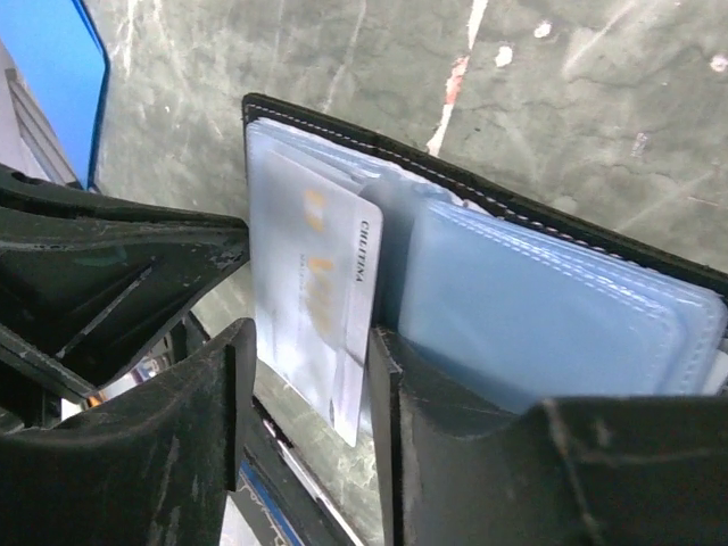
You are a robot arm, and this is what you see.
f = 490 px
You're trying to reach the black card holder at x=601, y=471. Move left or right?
Right
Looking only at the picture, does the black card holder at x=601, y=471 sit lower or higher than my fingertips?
Lower
